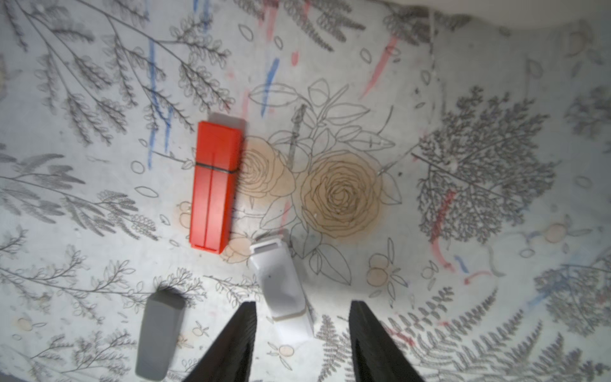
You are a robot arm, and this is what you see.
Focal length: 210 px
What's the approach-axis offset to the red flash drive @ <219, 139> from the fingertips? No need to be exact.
0.02 metres
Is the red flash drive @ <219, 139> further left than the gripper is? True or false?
true
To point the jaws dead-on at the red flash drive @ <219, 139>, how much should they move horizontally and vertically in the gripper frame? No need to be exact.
0.03 metres left and 0.07 metres up
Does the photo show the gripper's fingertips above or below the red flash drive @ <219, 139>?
below
